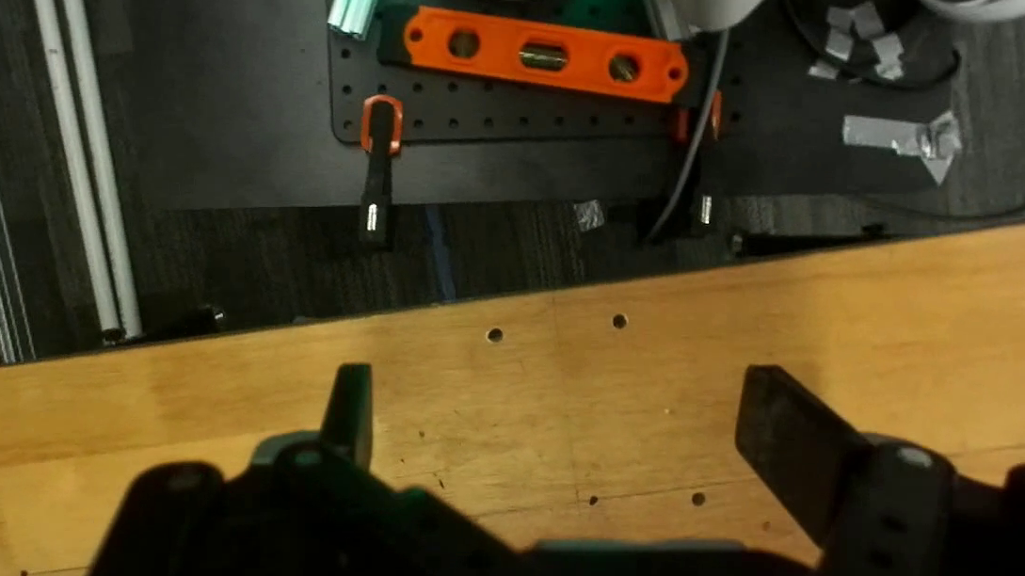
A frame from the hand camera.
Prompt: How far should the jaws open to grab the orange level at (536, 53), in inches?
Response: about 1.6 inches

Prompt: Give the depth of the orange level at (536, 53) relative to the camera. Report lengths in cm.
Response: about 47.4 centimetres

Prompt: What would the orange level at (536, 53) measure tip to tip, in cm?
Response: about 21.8 centimetres

